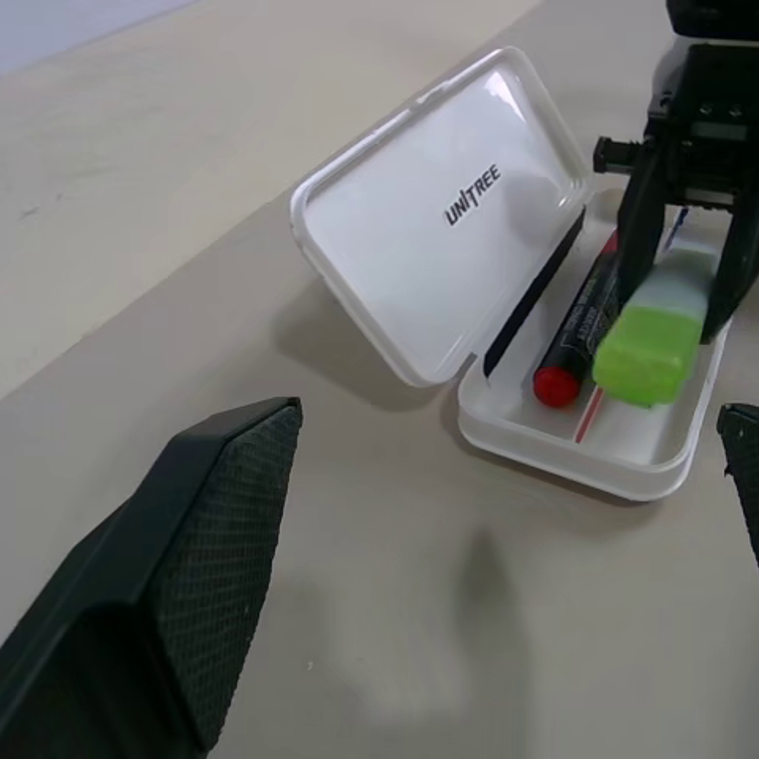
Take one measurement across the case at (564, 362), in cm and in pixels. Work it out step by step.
True size: about 16.9 cm
Edge pixels: (388, 119), (663, 497)
Size in pixels = sqrt((663 - 388)^2 + (497 - 119)^2) = 467 px
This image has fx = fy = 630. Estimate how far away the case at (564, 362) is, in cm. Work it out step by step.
Distance = focal length * true size / size in pixels = 630 * 16.9 / 467 = 22.8 cm
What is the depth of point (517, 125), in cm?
30.4
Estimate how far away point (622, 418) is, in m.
0.234
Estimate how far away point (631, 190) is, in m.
0.224
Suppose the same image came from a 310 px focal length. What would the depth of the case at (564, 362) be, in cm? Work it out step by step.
Distance = focal length * true size / size in pixels = 310 * 16.9 / 467 = 11.2 cm
